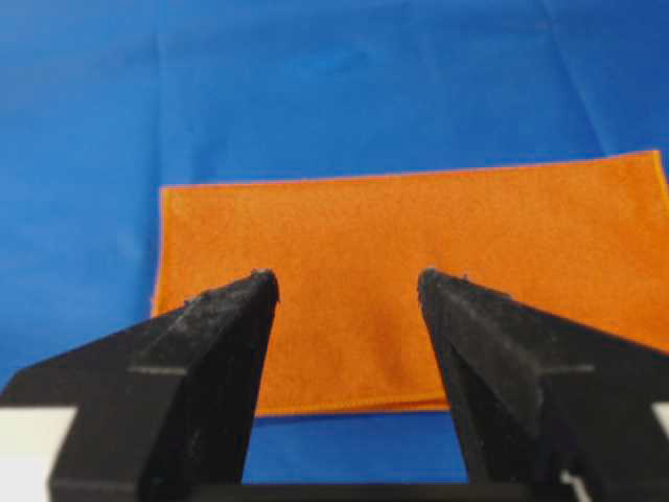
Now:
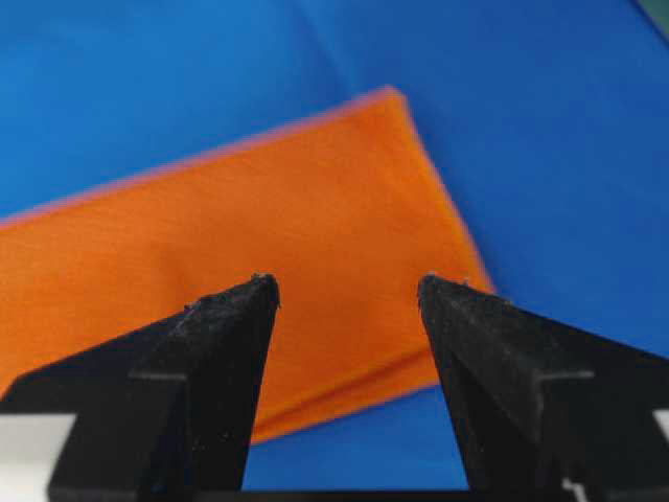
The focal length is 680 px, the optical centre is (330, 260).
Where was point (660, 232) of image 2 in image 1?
out of view
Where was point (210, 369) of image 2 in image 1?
on the gripper
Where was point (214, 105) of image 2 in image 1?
[491, 141]
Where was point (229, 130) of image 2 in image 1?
[500, 163]
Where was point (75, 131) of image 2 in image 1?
[373, 133]
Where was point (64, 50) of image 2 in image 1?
[374, 72]
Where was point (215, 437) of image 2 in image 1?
on the gripper
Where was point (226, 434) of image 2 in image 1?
on the gripper
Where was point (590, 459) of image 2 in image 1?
on the gripper
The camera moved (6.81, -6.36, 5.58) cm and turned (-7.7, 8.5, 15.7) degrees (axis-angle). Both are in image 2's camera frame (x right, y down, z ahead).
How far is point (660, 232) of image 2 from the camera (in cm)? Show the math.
Same point in image 1: out of view, so can't triangulate
Estimated depth ≈ 32.4 cm
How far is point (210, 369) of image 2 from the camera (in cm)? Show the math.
Same point in image 1: it moves with the camera, so can't triangulate
Estimated depth ≈ 10.8 cm
